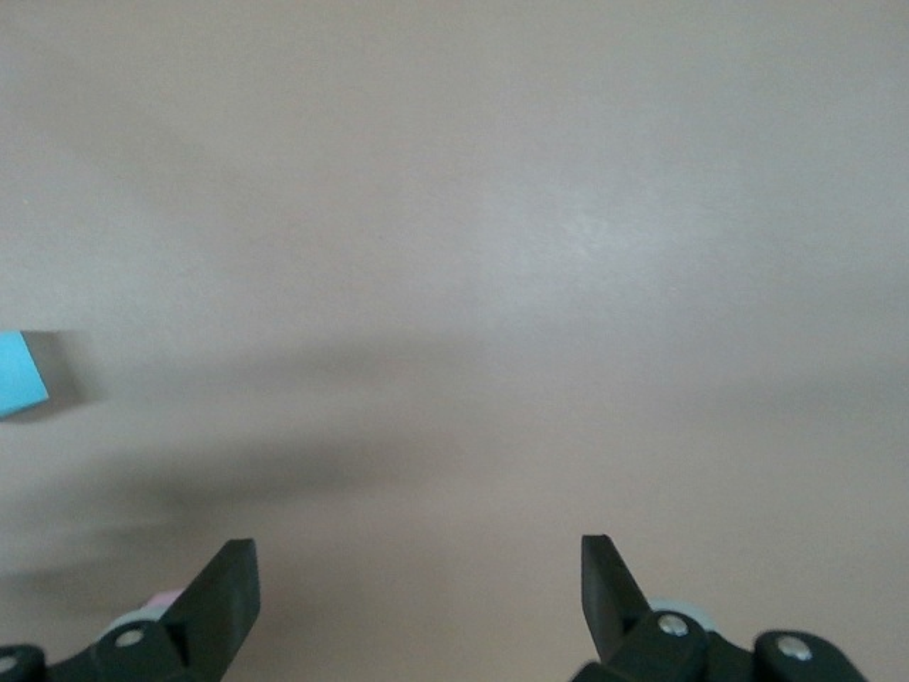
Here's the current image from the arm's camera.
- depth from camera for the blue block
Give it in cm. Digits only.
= 43.4
